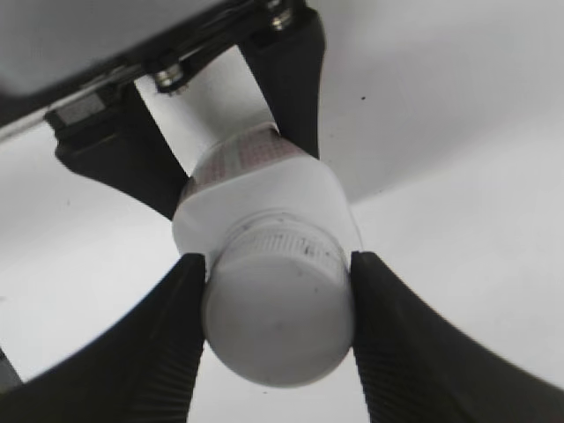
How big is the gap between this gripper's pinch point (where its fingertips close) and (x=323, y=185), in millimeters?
31

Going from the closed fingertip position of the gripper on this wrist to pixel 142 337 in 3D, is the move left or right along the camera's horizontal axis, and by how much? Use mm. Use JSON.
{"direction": "left", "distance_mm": 24}

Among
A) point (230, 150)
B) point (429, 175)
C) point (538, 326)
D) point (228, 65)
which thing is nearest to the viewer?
point (230, 150)

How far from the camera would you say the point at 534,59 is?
211 mm

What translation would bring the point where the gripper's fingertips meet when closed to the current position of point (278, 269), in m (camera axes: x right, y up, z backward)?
(0.000, 0.009, 0.025)

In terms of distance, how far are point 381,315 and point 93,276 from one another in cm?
19.4

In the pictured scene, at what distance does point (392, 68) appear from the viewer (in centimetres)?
21.1

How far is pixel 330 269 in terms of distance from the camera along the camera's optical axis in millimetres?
97

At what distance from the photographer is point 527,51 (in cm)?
21.0

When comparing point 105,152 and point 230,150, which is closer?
point 105,152

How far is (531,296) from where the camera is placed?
25.7cm

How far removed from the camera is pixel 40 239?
229mm

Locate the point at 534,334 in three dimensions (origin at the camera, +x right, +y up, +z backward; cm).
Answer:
(15.3, -8.5, -26.6)

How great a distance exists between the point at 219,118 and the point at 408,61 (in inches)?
3.78

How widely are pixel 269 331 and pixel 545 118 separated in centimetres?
19.5

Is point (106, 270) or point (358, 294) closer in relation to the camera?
point (358, 294)

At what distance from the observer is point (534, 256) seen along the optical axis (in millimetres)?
248

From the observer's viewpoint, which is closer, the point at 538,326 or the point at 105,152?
the point at 105,152

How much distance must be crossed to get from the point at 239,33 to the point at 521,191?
183 millimetres

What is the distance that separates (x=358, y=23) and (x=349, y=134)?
5.2cm

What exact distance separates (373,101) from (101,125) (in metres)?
0.134

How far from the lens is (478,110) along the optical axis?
0.717ft

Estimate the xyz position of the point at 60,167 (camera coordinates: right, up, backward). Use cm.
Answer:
(-11.2, 1.4, -21.7)

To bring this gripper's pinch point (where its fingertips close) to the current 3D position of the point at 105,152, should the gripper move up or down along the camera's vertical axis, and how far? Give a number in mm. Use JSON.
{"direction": "up", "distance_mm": 38}

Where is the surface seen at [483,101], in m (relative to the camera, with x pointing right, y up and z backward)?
(0.099, 0.047, -0.217)

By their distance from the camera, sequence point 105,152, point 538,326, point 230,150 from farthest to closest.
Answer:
point 538,326
point 230,150
point 105,152

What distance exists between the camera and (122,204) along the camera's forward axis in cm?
22.5
